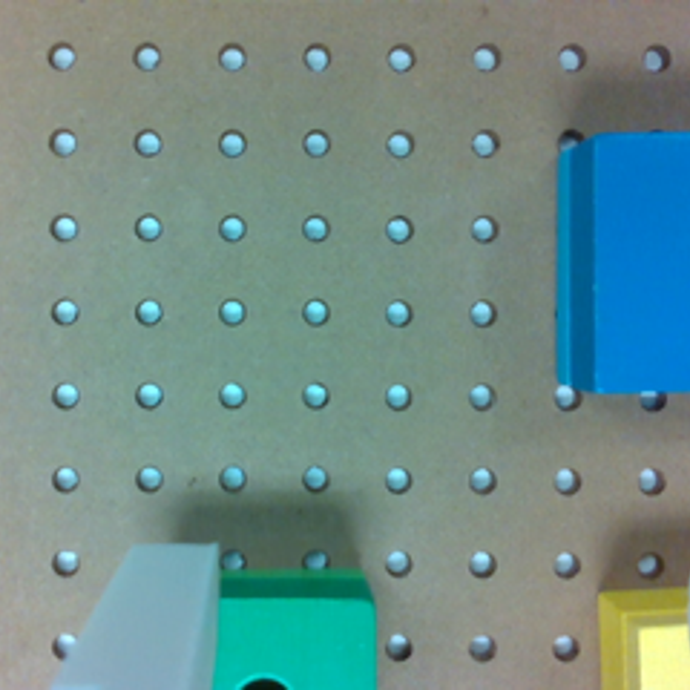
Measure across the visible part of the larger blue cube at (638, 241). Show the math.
Actual size ≈ 6.8 cm
Edges: (638, 133), (638, 392)
Size in the image = 392 - 133 = 259 px
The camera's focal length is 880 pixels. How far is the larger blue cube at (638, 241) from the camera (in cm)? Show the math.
Distance = focal length · actual size / size in the image = 880 · 6.8 / 259 = 23.1 cm
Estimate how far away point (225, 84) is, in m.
0.260
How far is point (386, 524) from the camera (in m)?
0.033
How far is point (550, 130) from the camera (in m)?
0.260
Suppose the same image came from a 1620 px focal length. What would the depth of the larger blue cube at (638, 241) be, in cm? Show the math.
Distance = focal length · actual size / size in the image = 1620 · 6.8 / 259 = 42.5 cm
